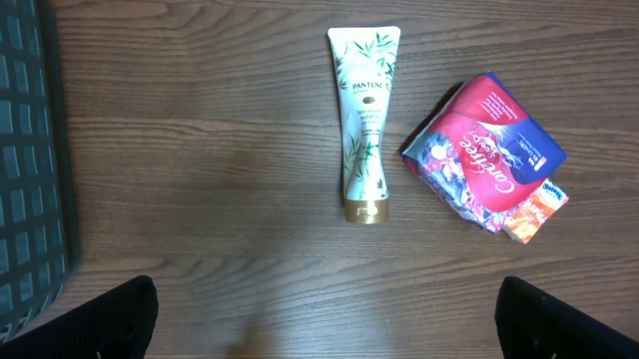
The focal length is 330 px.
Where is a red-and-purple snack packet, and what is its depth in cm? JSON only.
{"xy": [484, 155], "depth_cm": 32.4}
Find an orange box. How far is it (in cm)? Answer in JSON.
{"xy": [549, 197], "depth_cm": 35.7}
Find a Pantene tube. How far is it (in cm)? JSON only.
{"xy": [364, 45], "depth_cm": 34.4}
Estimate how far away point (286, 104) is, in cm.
36.8
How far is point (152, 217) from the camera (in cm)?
37.3
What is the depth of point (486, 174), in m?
0.325
